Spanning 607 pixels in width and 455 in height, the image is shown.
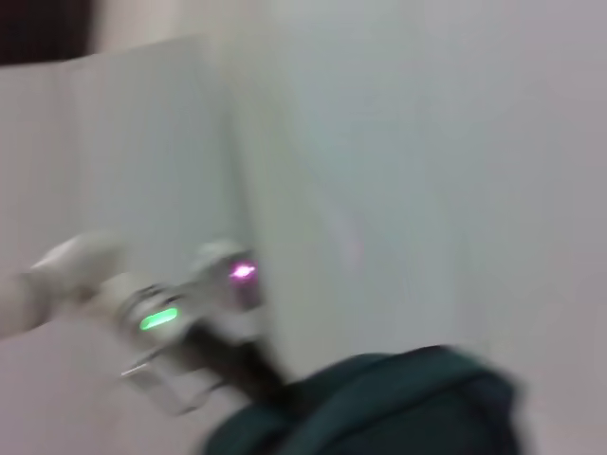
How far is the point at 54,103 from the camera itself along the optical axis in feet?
4.868

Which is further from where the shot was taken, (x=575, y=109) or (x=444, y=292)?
(x=444, y=292)

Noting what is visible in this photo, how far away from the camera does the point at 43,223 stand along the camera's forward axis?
58.54 inches

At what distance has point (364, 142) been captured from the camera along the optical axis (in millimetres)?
796

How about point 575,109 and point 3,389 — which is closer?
point 575,109

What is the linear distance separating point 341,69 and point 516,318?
411 millimetres

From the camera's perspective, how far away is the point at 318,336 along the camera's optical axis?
3.427 ft

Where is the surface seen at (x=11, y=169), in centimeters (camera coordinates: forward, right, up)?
(148.2, -76.2, 15.3)

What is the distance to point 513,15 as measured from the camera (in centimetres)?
54.9

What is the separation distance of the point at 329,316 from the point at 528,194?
19.45 inches

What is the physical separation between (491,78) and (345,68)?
265 mm

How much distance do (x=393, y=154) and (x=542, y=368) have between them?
310mm

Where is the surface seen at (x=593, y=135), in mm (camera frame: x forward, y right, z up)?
(504, 246, 82)

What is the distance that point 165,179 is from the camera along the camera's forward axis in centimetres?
149.5

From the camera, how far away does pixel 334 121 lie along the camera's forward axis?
852mm

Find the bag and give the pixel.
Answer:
[379,408]

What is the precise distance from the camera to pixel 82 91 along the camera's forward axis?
1.484m

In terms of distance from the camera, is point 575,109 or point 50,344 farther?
point 50,344
